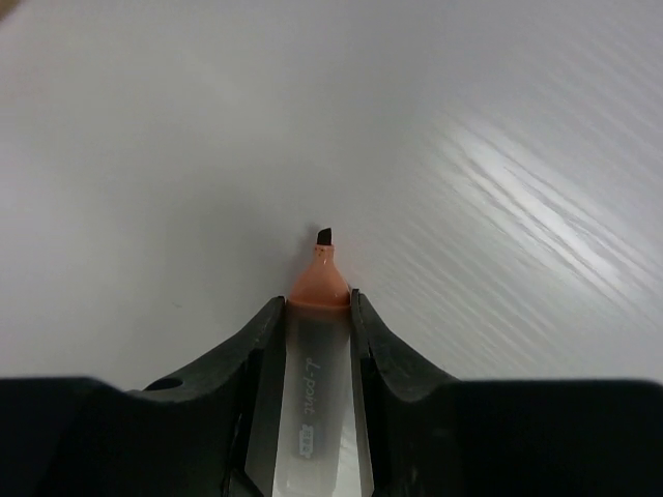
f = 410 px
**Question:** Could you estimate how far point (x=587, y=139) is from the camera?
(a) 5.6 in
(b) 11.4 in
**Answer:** (a)

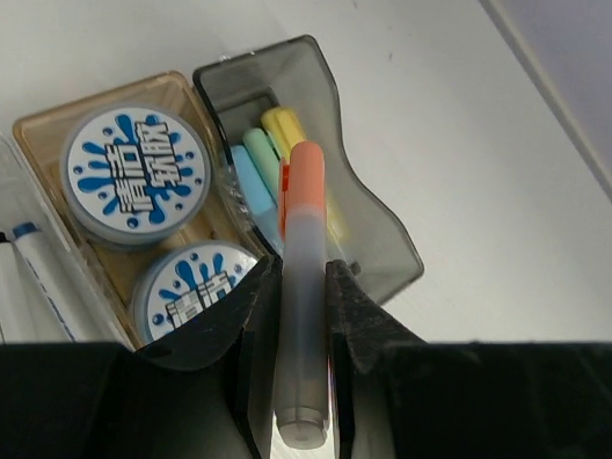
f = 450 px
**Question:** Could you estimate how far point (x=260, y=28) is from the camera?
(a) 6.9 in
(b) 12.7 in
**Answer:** (b)

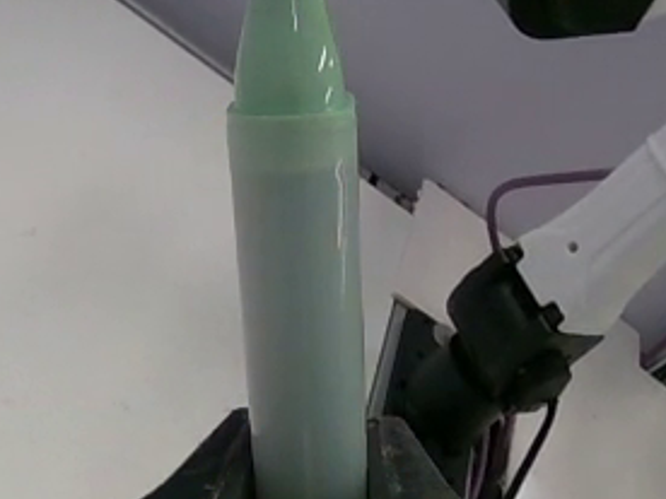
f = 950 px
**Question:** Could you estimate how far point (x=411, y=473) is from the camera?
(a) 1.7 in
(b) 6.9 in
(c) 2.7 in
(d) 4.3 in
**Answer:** (d)

